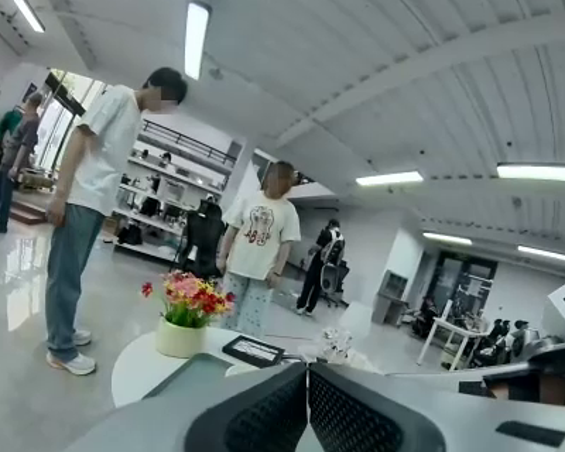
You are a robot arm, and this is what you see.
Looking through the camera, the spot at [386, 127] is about 2.533 m away.
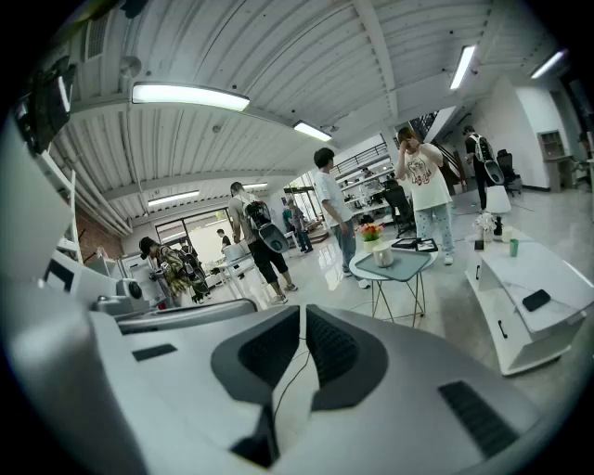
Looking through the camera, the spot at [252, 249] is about 1.776 m away.
